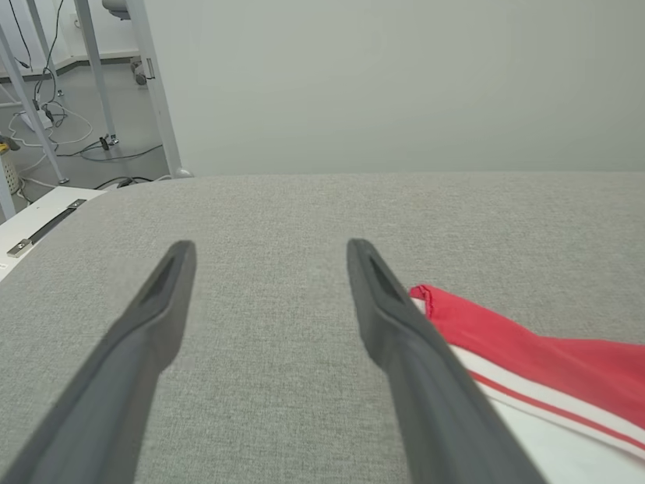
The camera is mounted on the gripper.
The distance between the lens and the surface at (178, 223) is 37.8 centimeters.
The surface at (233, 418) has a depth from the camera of 22.2 centimeters.
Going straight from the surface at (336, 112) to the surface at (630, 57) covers 41.6 centimeters.
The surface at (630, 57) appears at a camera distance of 58.3 centimeters.
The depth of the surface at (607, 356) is 23.1 centimeters.
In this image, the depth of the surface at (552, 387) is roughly 21.4 centimeters.
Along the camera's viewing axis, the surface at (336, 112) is 65.5 centimeters out.
